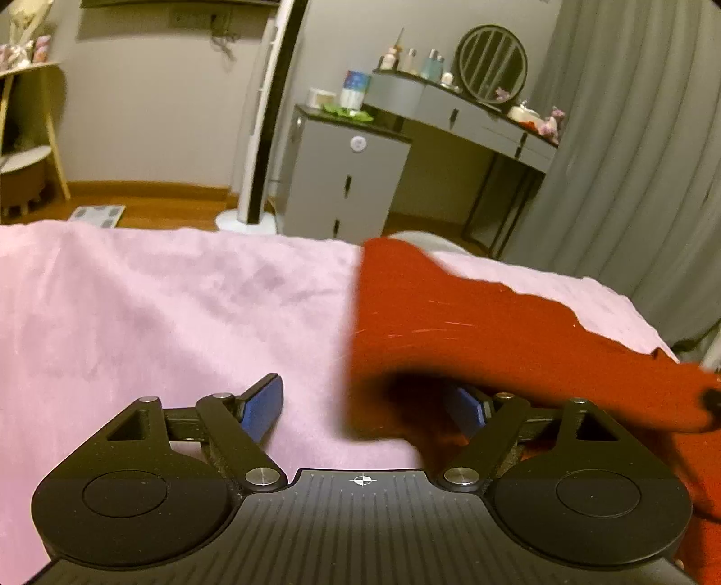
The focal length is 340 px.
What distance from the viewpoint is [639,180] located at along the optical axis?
0.945m

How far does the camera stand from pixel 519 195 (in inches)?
63.08

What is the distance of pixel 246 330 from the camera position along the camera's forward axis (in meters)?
0.190

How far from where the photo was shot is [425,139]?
1540mm

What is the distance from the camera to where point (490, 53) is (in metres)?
1.264

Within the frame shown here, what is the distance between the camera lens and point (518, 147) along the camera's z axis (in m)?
1.280

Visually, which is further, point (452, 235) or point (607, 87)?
point (452, 235)

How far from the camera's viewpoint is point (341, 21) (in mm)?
1065

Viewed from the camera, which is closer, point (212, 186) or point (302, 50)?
point (302, 50)

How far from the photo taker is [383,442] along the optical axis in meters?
0.144

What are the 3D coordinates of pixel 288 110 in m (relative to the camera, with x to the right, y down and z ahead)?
(-0.322, -0.802, 1.250)

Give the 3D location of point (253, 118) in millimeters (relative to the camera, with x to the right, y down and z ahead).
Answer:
(-420, -689, 1108)

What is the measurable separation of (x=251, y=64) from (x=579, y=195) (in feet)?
5.140

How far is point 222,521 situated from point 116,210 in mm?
1717

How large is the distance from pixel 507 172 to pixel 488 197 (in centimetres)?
19.6

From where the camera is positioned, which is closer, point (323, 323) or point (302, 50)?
point (323, 323)

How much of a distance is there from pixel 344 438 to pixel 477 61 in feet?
5.802
